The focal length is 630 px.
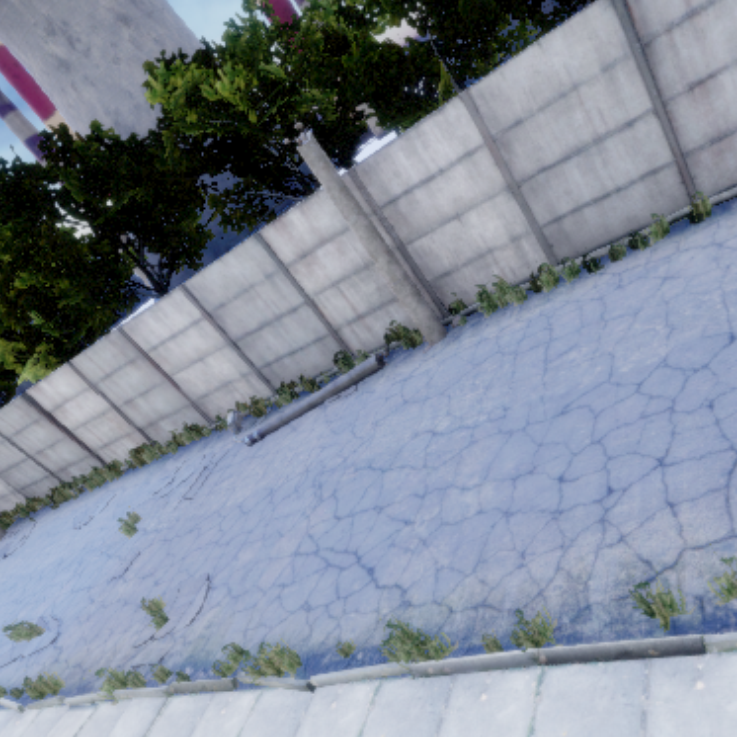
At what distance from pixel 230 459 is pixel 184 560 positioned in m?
3.94

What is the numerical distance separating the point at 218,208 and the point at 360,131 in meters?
5.02

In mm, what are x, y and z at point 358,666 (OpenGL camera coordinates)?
(-105, -3409, -6900)

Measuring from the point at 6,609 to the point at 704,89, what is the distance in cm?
2029

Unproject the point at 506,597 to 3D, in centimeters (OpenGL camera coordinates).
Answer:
(147, -243, -629)

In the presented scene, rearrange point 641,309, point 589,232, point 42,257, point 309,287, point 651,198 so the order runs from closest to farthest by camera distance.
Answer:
point 641,309
point 651,198
point 589,232
point 309,287
point 42,257

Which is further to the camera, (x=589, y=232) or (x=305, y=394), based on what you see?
(x=305, y=394)

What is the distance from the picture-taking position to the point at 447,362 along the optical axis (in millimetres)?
12738

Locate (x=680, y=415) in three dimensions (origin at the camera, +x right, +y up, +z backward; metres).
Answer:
(3.64, -0.54, -6.89)

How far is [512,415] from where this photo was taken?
935 centimetres

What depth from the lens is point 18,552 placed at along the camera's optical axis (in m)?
22.8

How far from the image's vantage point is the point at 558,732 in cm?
464

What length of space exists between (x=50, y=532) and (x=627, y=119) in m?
21.1

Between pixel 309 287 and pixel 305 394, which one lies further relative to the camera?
pixel 305 394

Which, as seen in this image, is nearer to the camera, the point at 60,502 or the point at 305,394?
the point at 305,394

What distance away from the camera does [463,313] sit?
46.8 ft

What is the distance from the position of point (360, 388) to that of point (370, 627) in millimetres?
7857

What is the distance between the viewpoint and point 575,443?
7752mm

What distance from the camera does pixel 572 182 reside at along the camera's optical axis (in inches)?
478

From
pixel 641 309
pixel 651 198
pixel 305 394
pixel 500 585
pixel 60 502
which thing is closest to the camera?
pixel 500 585

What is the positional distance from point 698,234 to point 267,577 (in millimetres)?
9134

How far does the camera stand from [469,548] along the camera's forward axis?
7385 mm

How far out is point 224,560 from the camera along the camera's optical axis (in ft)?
38.3
